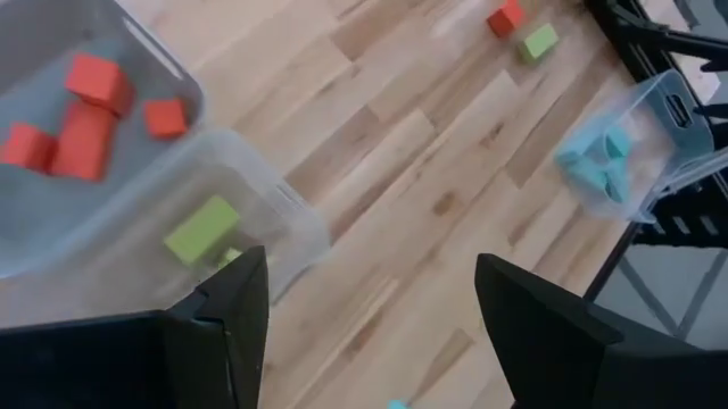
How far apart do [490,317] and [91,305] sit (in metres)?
0.340

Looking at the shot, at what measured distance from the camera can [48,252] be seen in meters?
0.303

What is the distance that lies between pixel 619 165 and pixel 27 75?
692 millimetres

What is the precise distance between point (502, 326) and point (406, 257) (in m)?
0.342

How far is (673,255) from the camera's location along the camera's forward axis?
1936 millimetres

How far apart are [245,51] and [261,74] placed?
27 millimetres

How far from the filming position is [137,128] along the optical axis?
13.32 inches

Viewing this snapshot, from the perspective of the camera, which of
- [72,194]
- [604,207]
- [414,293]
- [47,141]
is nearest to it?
[47,141]

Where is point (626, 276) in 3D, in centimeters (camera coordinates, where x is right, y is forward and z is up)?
(127.6, 179.3, -33.8)

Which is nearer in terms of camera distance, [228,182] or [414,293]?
[228,182]

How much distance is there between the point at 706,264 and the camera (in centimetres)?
203.1

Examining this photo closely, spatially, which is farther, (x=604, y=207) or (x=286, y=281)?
(x=604, y=207)

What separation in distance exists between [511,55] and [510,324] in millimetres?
511

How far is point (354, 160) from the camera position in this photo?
1.362 ft

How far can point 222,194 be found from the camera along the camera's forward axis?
14.18 inches

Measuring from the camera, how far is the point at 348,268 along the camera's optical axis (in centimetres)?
40.5

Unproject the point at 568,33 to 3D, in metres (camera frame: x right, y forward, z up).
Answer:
(0.304, 0.550, 0.263)

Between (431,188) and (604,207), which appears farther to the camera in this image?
(604,207)

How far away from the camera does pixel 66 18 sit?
0.297 meters

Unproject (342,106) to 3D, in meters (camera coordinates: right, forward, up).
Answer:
(-0.026, 0.414, 0.114)

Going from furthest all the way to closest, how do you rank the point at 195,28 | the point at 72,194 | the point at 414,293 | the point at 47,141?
the point at 414,293 > the point at 195,28 > the point at 72,194 > the point at 47,141

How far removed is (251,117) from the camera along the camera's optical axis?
1.242 ft

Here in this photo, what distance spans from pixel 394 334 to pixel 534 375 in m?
0.357
